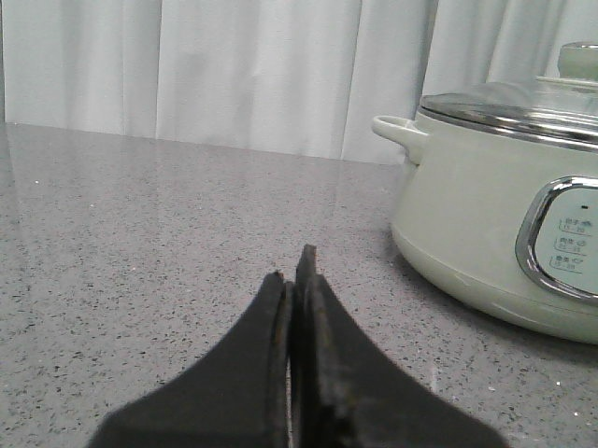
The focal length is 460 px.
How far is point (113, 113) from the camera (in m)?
0.783
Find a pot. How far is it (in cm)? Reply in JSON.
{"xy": [495, 219], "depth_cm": 29.5}
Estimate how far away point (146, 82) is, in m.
0.759
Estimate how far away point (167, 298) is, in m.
0.316
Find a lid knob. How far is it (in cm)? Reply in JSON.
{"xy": [577, 56], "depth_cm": 33.8}
